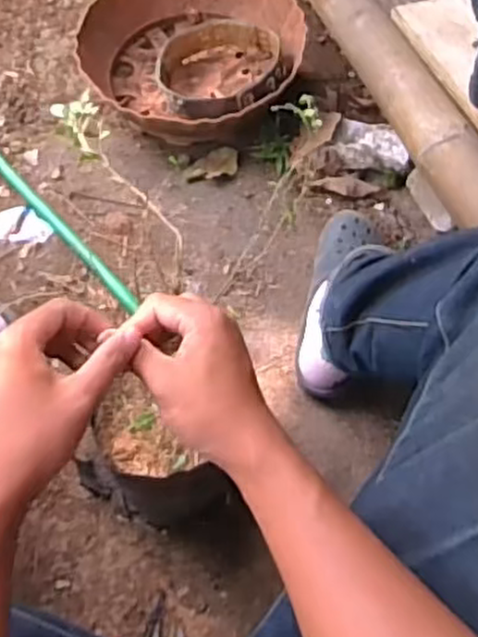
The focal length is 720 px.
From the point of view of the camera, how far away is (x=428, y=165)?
2.455ft

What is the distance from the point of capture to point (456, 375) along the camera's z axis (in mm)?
517

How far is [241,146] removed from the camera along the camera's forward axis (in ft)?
3.76

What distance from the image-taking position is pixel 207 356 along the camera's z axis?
0.51m

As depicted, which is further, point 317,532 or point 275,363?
point 275,363

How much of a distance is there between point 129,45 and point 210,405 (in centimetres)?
94.6

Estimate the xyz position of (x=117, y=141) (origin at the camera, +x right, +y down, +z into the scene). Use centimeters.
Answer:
(-20.5, -29.6, 117.8)

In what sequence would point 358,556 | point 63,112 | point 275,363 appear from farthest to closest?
1. point 275,363
2. point 63,112
3. point 358,556

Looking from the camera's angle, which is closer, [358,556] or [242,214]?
[358,556]

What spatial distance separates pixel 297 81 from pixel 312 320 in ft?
1.61

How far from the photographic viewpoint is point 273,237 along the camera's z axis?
1.07 metres

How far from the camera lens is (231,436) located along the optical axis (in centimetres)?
49.7

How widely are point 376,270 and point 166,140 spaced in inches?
21.86

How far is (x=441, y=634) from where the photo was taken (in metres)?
0.43

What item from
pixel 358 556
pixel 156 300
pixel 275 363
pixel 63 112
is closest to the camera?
pixel 358 556

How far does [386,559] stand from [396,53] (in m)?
0.56

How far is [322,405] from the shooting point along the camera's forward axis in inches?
37.64

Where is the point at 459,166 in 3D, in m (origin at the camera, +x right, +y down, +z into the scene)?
(0.228, -0.156, 0.727)

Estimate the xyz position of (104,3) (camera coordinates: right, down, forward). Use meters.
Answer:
(-0.241, -0.554, 1.189)

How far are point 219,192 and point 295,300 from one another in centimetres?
21.5

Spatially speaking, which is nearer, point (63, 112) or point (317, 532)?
point (317, 532)

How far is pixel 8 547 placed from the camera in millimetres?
455

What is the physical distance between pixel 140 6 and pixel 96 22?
11.2 centimetres
